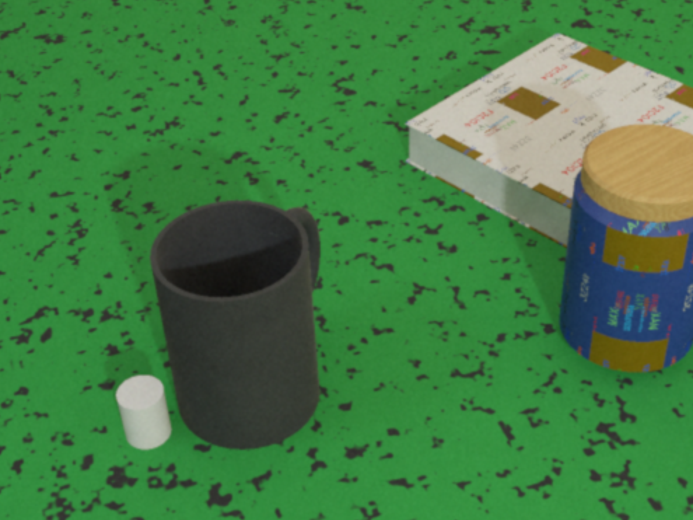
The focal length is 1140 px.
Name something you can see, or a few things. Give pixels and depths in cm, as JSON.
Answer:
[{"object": "book", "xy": [588, 93], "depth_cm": 79.3}, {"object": "mug", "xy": [247, 338], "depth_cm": 55.0}, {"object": "cap", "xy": [143, 411], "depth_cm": 58.5}, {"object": "jar", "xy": [640, 245], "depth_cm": 57.0}]

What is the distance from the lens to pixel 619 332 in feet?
2.001

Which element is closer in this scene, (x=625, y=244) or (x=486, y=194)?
(x=625, y=244)

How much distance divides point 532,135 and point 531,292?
0.407 feet

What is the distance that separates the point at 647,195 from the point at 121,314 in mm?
315

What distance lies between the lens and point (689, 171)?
1.874 feet

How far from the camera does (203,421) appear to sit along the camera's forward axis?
1.951 feet

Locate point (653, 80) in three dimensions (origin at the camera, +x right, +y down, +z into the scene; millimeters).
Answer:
(213, -125, 803)

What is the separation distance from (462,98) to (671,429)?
29.1cm

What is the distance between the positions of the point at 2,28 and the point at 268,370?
0.538 m

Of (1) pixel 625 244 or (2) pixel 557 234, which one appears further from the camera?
(2) pixel 557 234

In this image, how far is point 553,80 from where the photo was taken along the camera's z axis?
80.8 cm

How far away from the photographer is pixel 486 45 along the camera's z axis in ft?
2.991

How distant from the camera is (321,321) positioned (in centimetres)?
67.4

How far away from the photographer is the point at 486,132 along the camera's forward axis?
76.2cm

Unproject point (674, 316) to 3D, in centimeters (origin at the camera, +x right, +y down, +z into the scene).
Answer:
(17.1, 2.9, 60.2)

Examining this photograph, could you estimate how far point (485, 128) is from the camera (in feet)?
2.512
